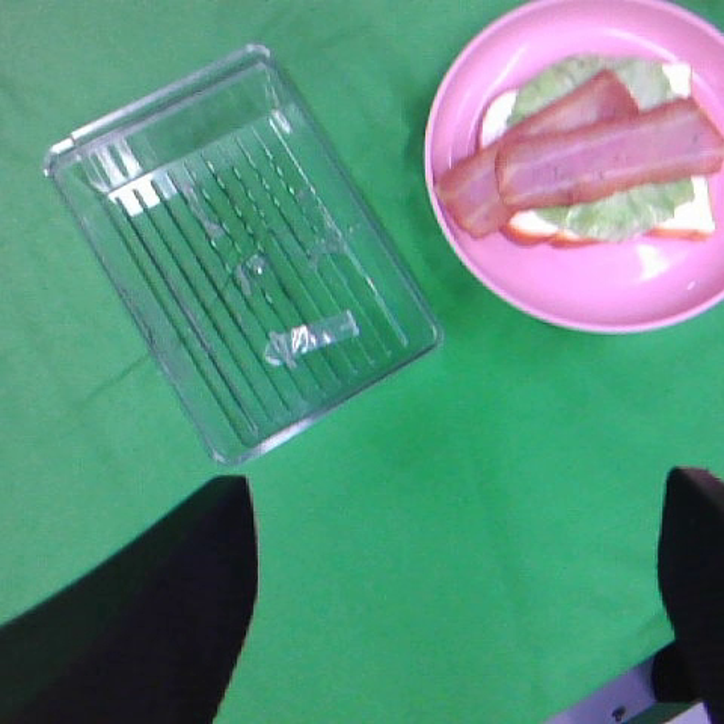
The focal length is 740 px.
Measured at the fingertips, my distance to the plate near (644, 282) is 35cm.
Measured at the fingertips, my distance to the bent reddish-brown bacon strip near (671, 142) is 36cm.
